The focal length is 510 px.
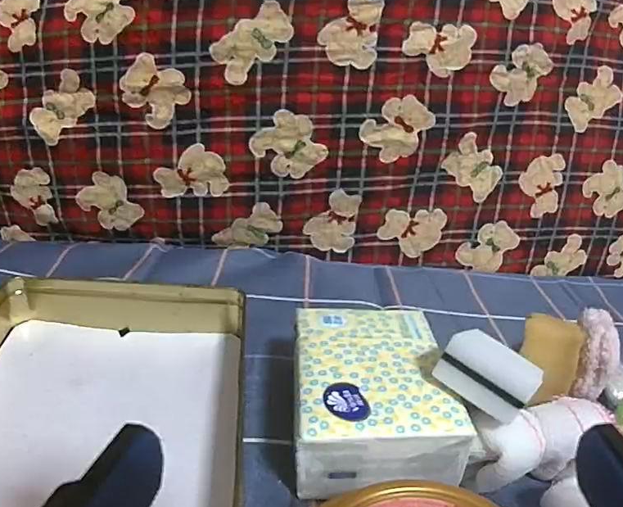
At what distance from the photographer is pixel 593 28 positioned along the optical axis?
17.68 inches

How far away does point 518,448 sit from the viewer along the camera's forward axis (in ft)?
0.773

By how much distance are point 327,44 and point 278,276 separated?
0.228 meters

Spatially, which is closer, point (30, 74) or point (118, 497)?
point (118, 497)

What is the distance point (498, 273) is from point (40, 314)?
476 mm

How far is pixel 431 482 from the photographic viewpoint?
7.72 inches

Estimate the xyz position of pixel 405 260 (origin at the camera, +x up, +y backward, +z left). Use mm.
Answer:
(-7, -560, -106)

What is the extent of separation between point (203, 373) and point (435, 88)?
34.4 centimetres

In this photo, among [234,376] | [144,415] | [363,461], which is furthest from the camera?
[234,376]

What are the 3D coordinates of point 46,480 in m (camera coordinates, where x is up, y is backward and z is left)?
(-0.119, -0.224, 0.148)

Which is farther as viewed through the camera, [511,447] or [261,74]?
[261,74]

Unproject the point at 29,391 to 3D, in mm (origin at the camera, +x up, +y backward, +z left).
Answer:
(-87, -286, 190)

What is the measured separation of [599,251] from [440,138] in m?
0.265

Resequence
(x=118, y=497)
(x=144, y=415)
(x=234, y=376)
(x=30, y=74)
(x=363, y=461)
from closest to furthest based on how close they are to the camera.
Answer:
(x=118, y=497), (x=363, y=461), (x=144, y=415), (x=234, y=376), (x=30, y=74)

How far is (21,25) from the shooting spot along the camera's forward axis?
0.404 metres

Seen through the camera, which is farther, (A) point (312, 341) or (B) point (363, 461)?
(A) point (312, 341)

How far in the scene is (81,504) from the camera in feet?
0.250

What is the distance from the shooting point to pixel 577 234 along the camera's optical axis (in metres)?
0.550

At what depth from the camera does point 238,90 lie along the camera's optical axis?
0.457 meters

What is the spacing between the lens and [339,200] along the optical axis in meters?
0.520

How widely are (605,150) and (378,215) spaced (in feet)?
0.929

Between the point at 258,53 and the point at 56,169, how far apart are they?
0.797 ft

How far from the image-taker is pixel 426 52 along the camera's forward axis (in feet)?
1.477
